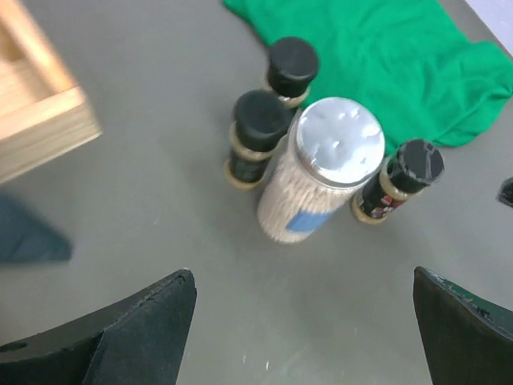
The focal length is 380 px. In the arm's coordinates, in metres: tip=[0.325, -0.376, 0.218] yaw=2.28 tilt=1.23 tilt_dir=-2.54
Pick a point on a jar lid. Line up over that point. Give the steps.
Jar lid: pixel (340, 138)
Where the gripper would land: (244, 324)
Gap right in the picture ≈ 0.034 m
Gap up in the picture ≈ 0.095 m
Picture right, in the arm's axes = (cos(yaw), sin(yaw)) = (cos(2.28), sin(2.28)) = (-0.651, 0.759)
Picture up, in the arm's axes = (-sin(yaw), cos(yaw)) = (-0.759, -0.651)
Move = gap right × picture right + gap up × picture up = 0.034 × (-0.651, 0.759) + 0.095 × (-0.759, -0.651) = (-0.094, -0.036) m
Target = tip + move = (0.325, -0.376) + (-0.094, -0.036) = (0.231, -0.412) m
Distance to move = √((-0.094)² + (-0.036)²) = 0.101 m
Already lined up (within 0.02 m)? 0.101 ≥ 0.02, so no
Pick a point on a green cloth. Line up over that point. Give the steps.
Green cloth: pixel (394, 55)
Where the gripper would land: (244, 324)
Gap right in the picture ≈ 0.152 m
Gap up in the picture ≈ 0.302 m
Picture right, in the arm's axes = (cos(yaw), sin(yaw)) = (cos(2.28), sin(2.28)) = (-0.651, 0.759)
Picture up, in the arm's axes = (-sin(yaw), cos(yaw)) = (-0.759, -0.651)
Move = gap right × picture right + gap up × picture up = 0.152 × (-0.651, 0.759) + 0.302 × (-0.759, -0.651) = (-0.328, -0.081) m
Target = tip + move = (0.325, -0.376) + (-0.328, -0.081) = (-0.003, -0.457) m
Distance to move = √((-0.328)² + (-0.081)²) = 0.338 m
Already lined up (within 0.02 m)? 0.338 ≥ 0.02, so no
